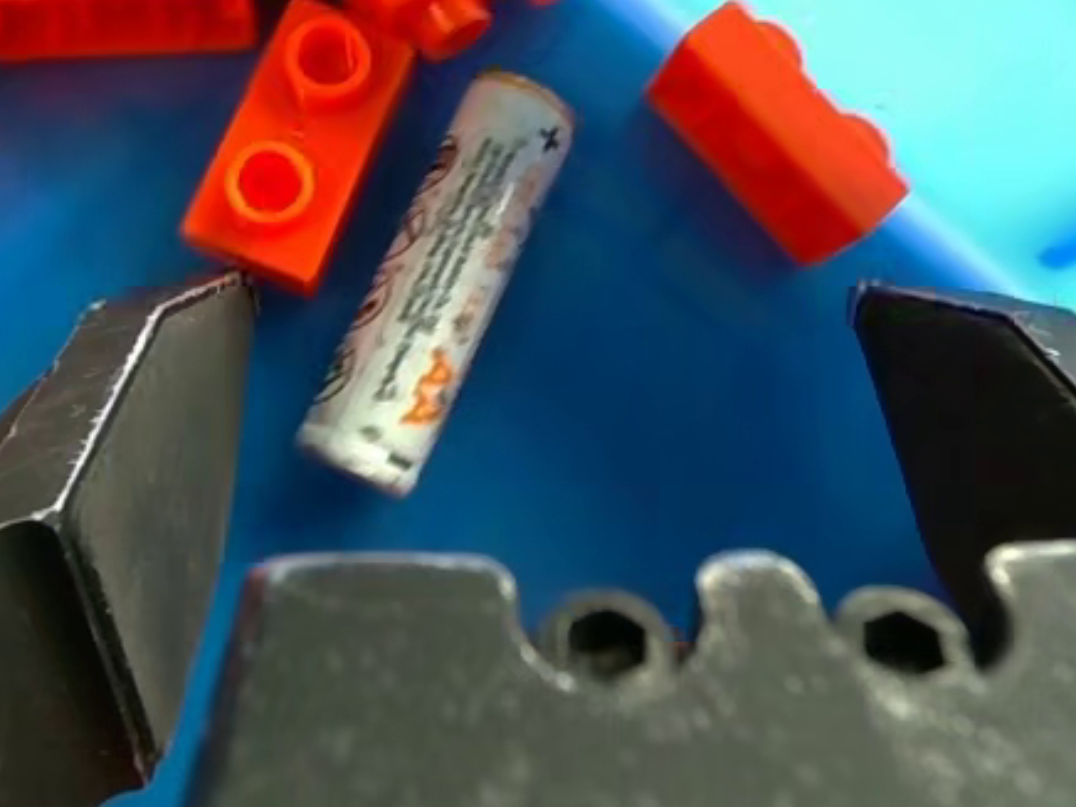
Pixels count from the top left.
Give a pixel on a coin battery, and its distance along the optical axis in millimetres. There isn't a coin battery in this view.
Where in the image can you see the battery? (438,282)
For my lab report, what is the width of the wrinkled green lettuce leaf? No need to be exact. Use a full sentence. I'd need a view that shows the wrinkled green lettuce leaf, and this one doesn't.
